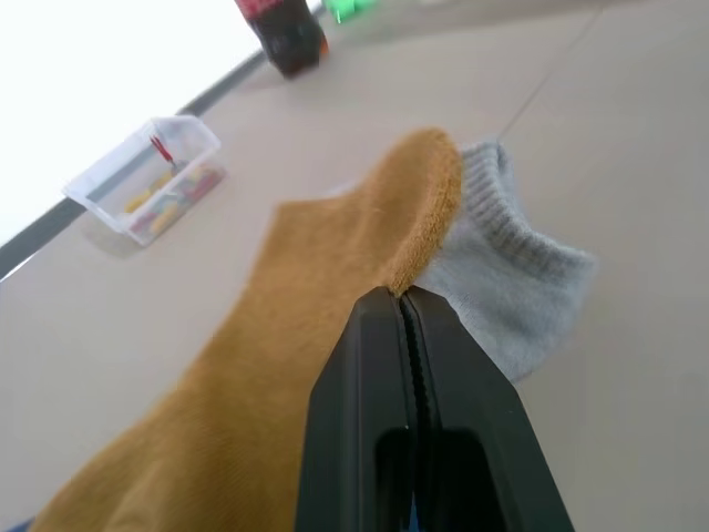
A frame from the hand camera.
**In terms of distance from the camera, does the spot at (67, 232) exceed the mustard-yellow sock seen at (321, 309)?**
Yes.

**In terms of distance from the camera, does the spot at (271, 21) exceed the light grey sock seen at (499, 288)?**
Yes.

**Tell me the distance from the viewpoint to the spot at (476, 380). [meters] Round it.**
0.07m.

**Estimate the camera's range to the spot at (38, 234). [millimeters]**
541mm.

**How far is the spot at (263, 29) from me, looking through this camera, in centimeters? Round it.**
43cm.

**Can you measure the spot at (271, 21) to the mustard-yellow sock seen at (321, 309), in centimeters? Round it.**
38cm.

